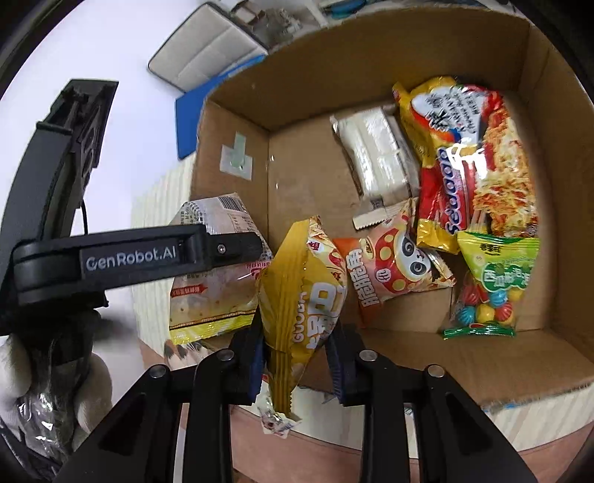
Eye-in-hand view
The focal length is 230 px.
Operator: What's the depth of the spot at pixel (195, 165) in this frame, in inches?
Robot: Roughly 7.8 in.
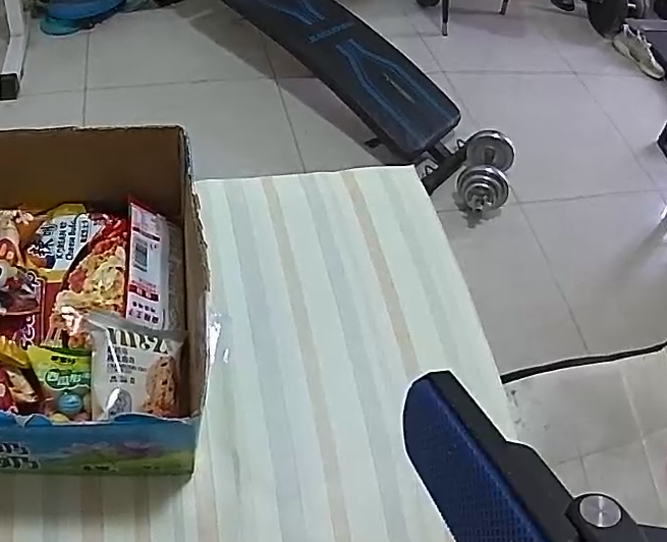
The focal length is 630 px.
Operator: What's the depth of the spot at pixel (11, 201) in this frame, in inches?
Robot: Roughly 19.8 in.
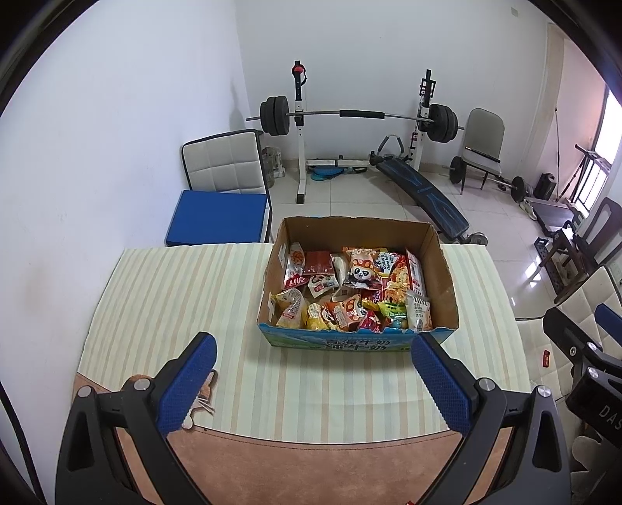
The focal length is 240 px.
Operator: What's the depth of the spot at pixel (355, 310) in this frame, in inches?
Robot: Roughly 15.8 in.
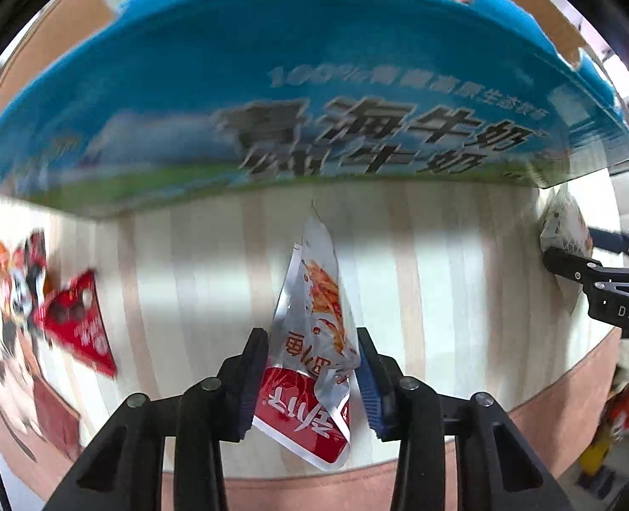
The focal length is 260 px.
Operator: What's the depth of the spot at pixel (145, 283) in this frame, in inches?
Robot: Roughly 5.3 in.
